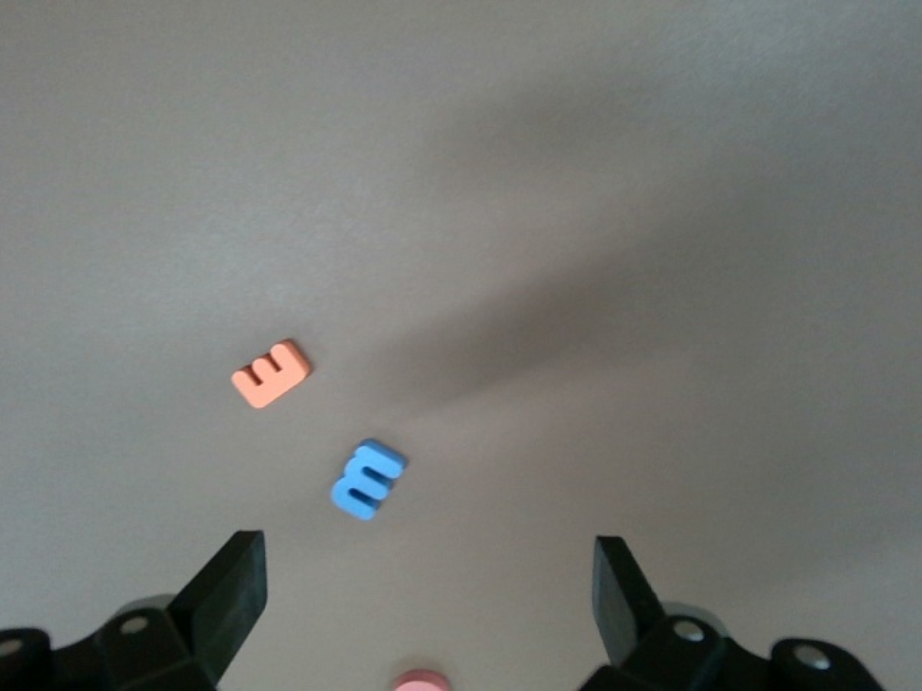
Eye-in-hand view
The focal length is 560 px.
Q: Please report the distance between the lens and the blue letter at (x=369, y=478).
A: 27.0 cm
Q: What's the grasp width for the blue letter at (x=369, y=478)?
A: 2.5 cm
